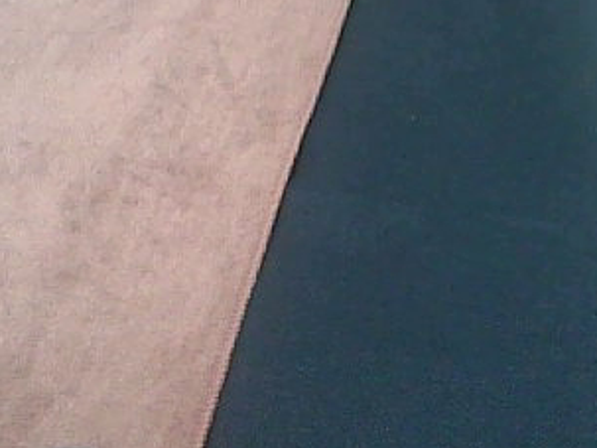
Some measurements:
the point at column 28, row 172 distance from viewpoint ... 47.4 cm.
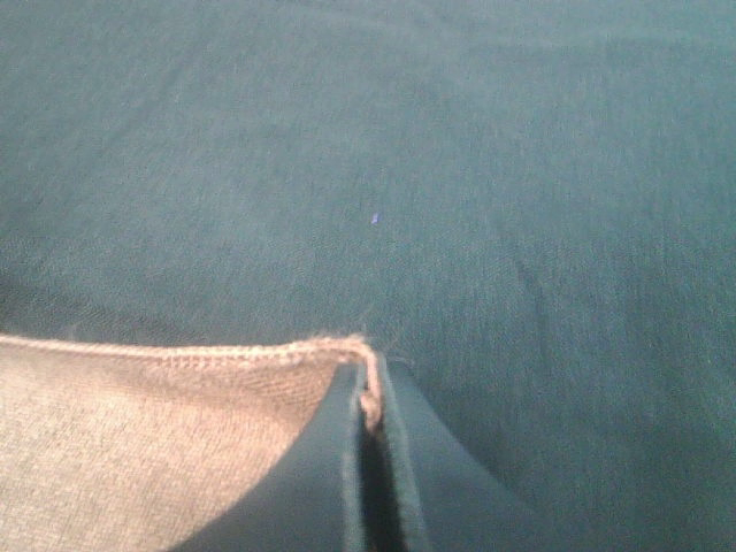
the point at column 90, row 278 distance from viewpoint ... 27.6 cm.
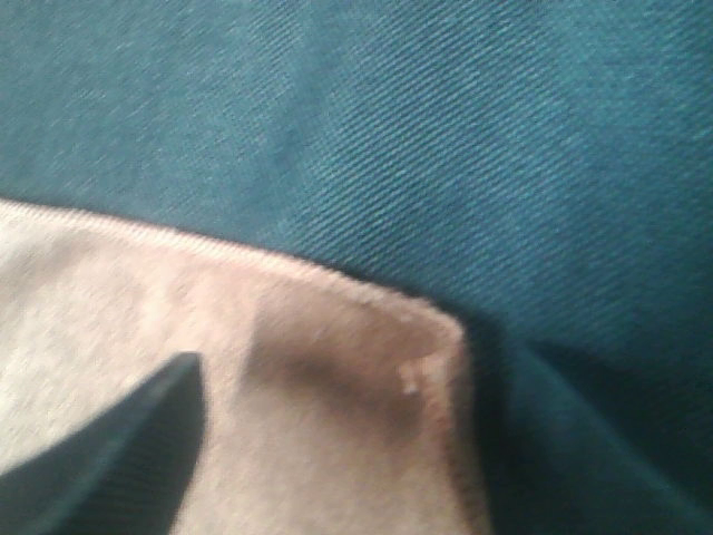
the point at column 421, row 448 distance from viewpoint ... 12.0 cm.
